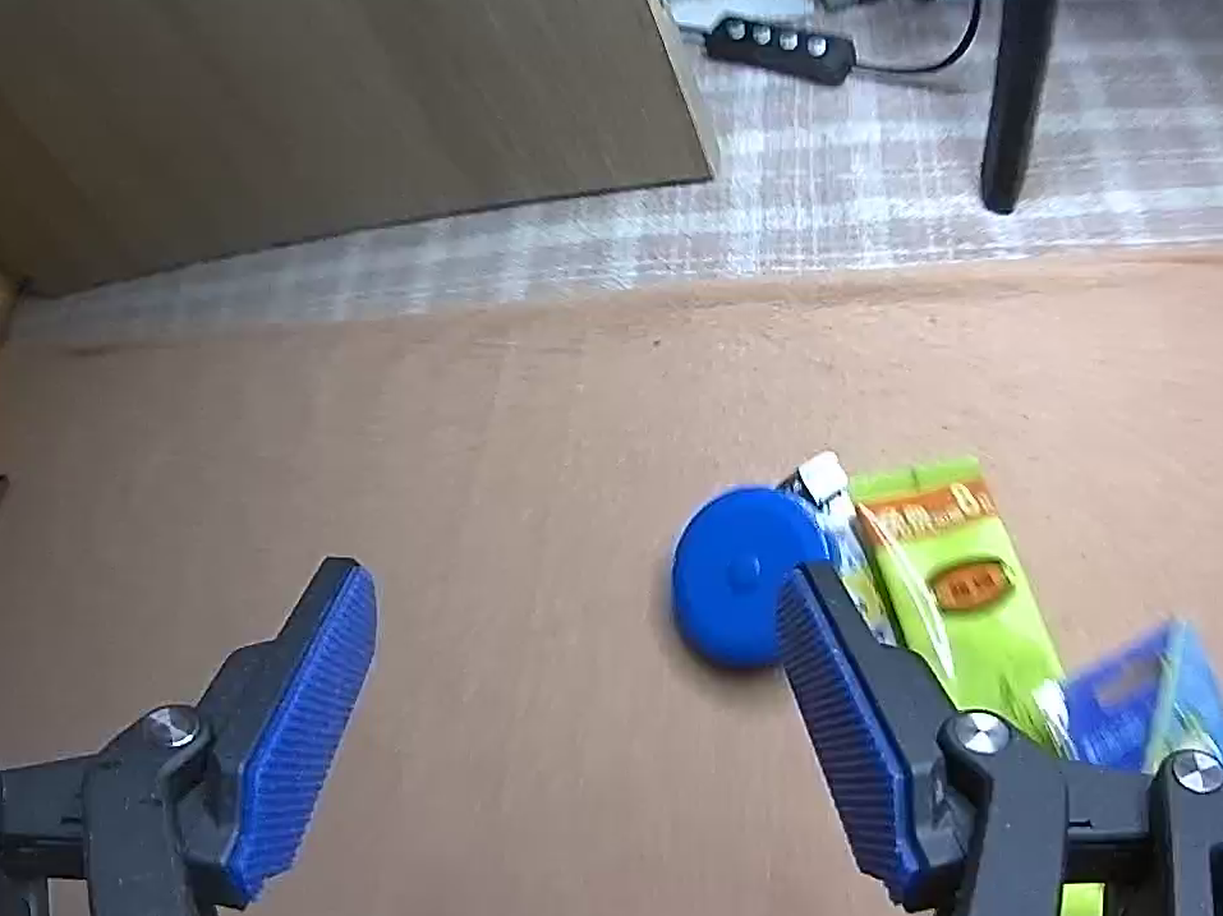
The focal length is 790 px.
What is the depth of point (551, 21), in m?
0.27
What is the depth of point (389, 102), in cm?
32.7
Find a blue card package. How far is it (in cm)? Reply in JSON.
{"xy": [1146, 702], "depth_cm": 14.4}
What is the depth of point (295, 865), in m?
0.23
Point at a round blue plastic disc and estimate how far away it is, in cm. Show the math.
Pixel: (735, 552)
Edges: (699, 654), (783, 491)
Span in pixels = √((783 − 699)² + (654 − 491)²) = 183 px
Real span ≈ 5.2 cm
Distance = focal length × real span ÷ span in pixels = 790 × 5.2 ÷ 183 = 22.4 cm
